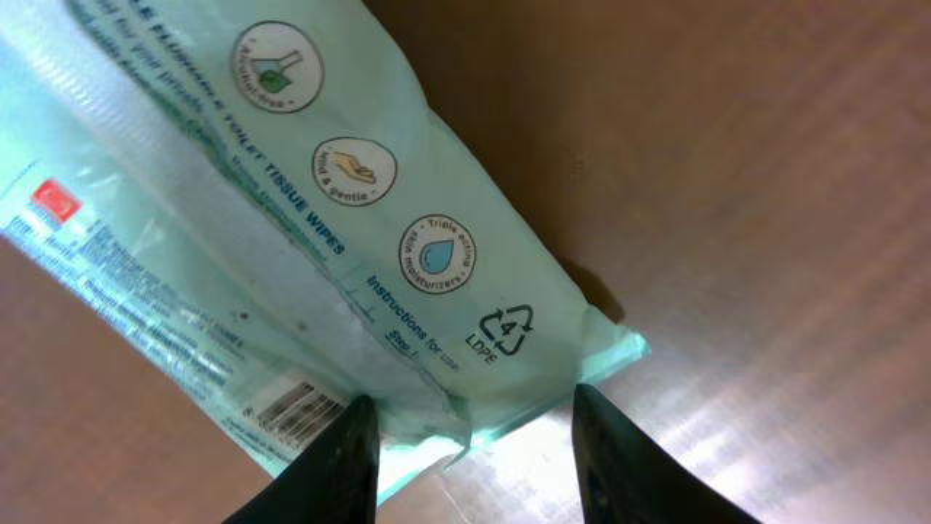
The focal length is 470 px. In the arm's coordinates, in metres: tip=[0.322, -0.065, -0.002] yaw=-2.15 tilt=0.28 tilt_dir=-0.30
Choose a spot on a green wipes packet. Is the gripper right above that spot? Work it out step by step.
Green wipes packet: at (277, 79)
Spot straight below the gripper: (460, 433)
Offset right in the picture: about -0.029 m
Offset up in the picture: about 0.066 m
Picture right, in the arm's axes = (cos(yaw), sin(yaw)) = (cos(-2.15), sin(-2.15)) = (-0.547, -0.837)
Picture up, in the arm's axes = (-sin(yaw), cos(yaw)) = (0.837, -0.547)
Move = offset right * picture right + offset up * picture up = -0.029 * (-0.547, -0.837) + 0.066 * (0.837, -0.547) = (0.071, -0.012) m
Target = tip + move = (0.322, -0.065) + (0.071, -0.012) = (0.393, -0.077) m
Length of the move = sqrt(0.071^2 + (-0.012)^2) = 0.072 m
Lined up (within 0.02 m)? 0.072 >= 0.02, so no
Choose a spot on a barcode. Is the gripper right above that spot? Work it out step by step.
Barcode: at (306, 409)
Spot straight below the gripper: (460, 433)
Offset right in the picture: about -0.030 m
Offset up in the picture: about 0.007 m
Picture right, in the arm's axes = (cos(yaw), sin(yaw)) = (cos(-2.15), sin(-2.15)) = (-0.547, -0.837)
Picture up, in the arm's axes = (-sin(yaw), cos(yaw)) = (0.837, -0.547)
Move = offset right * picture right + offset up * picture up = -0.030 * (-0.547, -0.837) + 0.007 * (0.837, -0.547) = (0.022, 0.021) m
Target = tip + move = (0.322, -0.065) + (0.022, 0.021) = (0.344, -0.044) m
Length of the move = sqrt(0.022^2 + 0.021^2) = 0.030 m
Lined up (within 0.02 m)? 0.030 >= 0.02, so no
